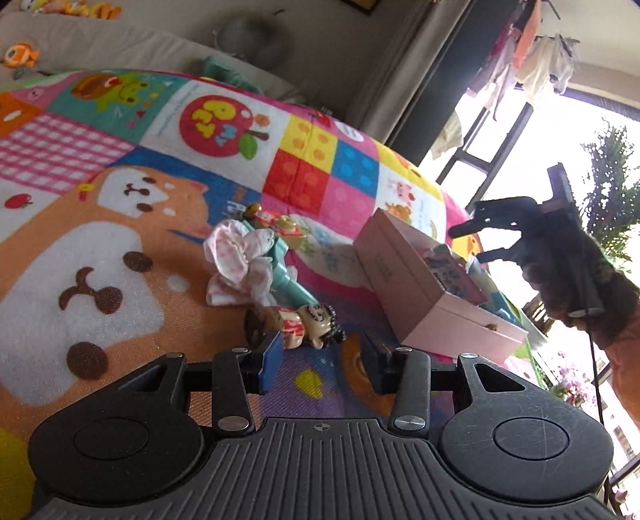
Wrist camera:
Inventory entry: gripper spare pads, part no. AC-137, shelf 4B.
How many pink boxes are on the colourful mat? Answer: There is one pink box on the mat.
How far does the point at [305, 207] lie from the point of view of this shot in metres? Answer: Looks like 0.460 m.
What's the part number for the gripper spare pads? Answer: The part number is AC-137.
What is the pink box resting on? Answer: It's resting on the colourful patterned mat with cartoon pictures.
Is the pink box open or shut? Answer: The pink box is open.
